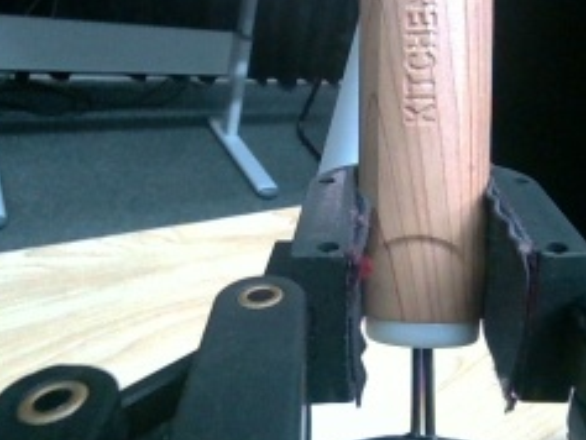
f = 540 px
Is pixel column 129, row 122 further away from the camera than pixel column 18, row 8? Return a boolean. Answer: True
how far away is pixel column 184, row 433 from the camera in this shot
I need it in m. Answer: 0.05 meters
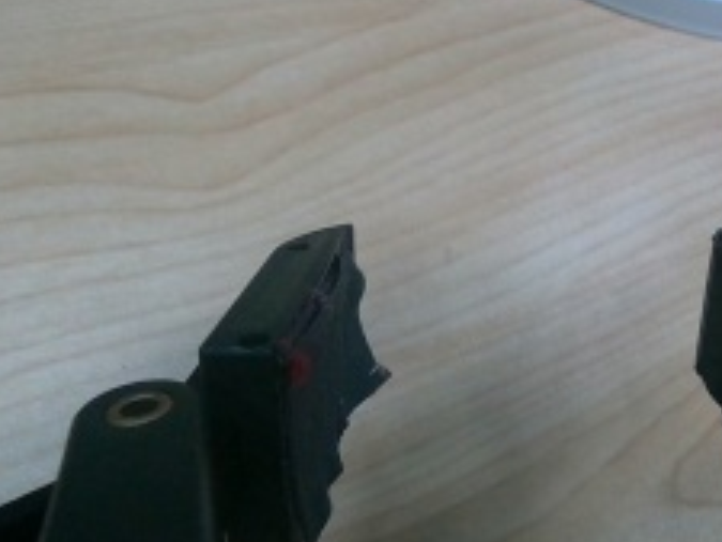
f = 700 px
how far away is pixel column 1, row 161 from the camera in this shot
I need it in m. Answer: 0.15 meters
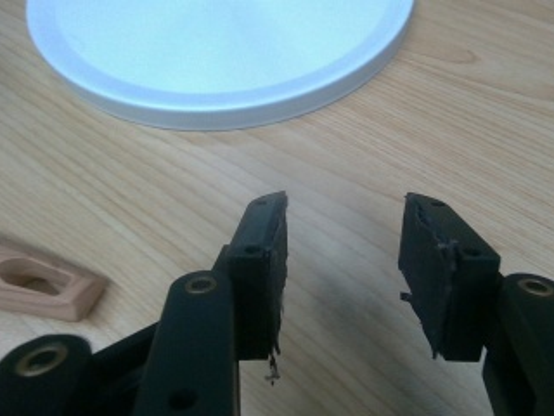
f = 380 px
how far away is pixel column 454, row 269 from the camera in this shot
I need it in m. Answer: 0.07 meters
